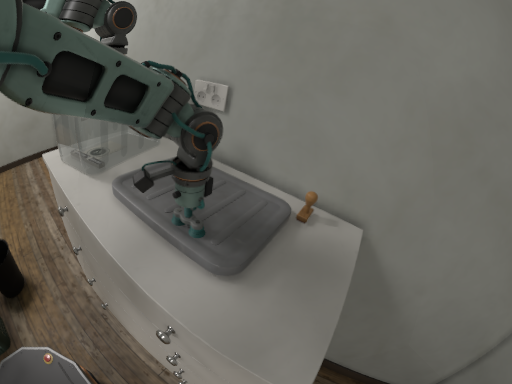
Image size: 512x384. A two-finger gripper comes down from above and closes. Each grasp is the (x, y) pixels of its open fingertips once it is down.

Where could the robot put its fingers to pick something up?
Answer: [[300, 198], [318, 207]]

